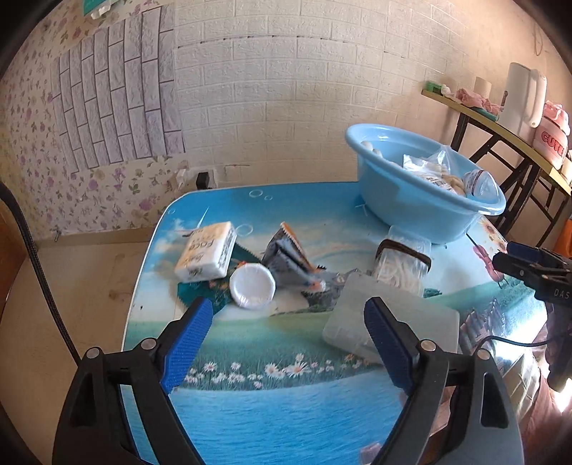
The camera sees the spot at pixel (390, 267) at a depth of 18.5 centimetres.
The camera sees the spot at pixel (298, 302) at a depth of 18.7 centimetres.
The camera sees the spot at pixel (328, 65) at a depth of 52.9 centimetres.
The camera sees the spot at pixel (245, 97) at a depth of 58.9 centimetres.
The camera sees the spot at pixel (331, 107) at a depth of 63.8 centimetres.
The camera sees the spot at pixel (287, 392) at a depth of 12.9 centimetres.
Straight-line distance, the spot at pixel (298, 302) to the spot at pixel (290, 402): 8.7 centimetres.
